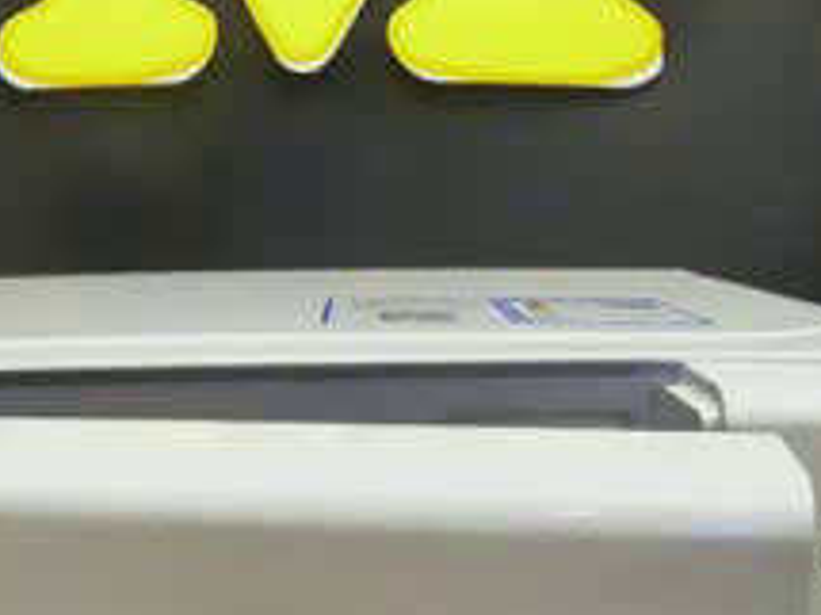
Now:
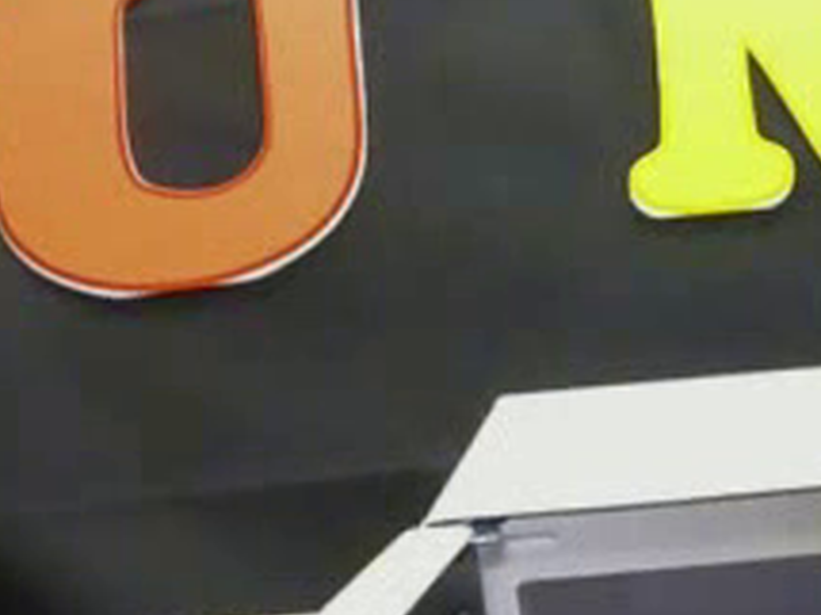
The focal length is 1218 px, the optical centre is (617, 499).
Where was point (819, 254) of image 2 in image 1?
[245, 150]
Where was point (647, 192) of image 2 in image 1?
[18, 55]
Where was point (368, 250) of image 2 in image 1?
out of view
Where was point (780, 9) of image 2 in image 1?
out of view
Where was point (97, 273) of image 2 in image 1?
out of view
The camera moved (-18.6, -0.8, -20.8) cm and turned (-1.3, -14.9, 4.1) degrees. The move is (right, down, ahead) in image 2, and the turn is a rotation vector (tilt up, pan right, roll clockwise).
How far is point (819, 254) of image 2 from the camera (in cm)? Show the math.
In image 1: (245, 150)
Lens distortion: too large to triangulate
Depth ≈ 78.1 cm
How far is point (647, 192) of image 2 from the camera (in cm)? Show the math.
In image 1: (18, 55)
Lens distortion: too large to triangulate
Depth ≈ 76.1 cm
